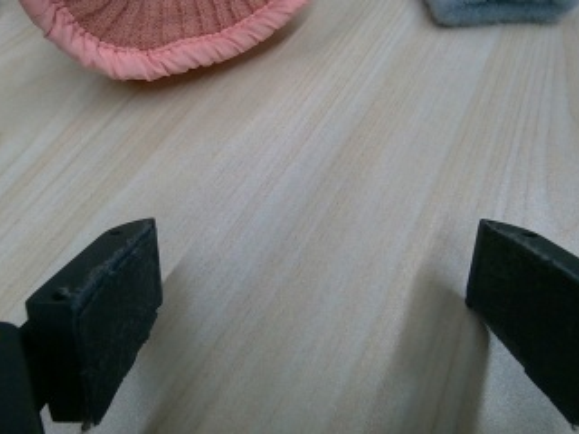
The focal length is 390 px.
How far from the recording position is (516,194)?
12.1 centimetres

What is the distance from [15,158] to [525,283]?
14.3cm

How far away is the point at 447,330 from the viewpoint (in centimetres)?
10.1

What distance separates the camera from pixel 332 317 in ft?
0.334

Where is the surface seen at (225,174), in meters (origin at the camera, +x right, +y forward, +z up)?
(-0.020, 0.121, 0.013)

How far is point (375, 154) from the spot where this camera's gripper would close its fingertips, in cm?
3.6

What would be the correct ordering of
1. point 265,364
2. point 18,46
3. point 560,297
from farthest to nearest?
1. point 18,46
2. point 265,364
3. point 560,297

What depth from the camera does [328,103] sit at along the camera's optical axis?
136 millimetres

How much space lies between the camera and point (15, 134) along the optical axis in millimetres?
126

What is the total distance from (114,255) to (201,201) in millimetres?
48

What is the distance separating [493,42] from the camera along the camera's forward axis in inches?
6.02

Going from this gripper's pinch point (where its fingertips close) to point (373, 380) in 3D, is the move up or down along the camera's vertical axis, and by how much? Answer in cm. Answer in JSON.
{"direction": "down", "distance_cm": 3.2}

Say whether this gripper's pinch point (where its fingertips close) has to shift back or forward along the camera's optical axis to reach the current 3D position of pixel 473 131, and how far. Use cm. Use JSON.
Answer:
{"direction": "forward", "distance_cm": 1.8}

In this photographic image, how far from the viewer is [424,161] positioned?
0.412ft

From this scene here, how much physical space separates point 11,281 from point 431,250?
0.115 meters

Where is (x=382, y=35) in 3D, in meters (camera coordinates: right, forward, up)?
(0.036, 0.153, 0.071)

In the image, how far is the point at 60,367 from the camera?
60 millimetres

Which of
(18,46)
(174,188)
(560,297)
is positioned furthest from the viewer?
(18,46)

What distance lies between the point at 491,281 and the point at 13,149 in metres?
0.142

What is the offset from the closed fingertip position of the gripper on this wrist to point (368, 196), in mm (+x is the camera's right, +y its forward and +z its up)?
(17, 5, 14)

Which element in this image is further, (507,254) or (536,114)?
(536,114)

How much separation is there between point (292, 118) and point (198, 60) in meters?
0.036

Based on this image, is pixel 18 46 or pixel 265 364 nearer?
pixel 265 364

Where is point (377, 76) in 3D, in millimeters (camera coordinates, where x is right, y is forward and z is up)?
(32, 142, 51)

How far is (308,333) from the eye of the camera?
100mm

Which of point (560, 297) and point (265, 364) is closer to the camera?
point (560, 297)
